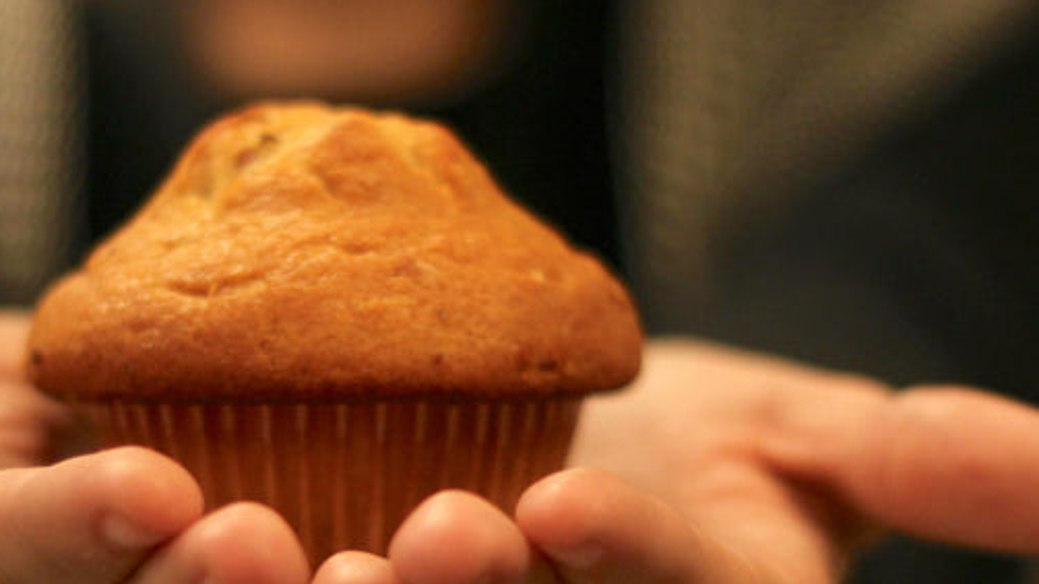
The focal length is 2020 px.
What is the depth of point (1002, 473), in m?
0.24
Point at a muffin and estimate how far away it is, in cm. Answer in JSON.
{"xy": [335, 325], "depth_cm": 24.7}
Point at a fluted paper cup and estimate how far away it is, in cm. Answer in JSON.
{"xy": [350, 457], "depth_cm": 26.1}
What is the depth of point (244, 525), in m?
0.20
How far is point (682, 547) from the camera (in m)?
0.21
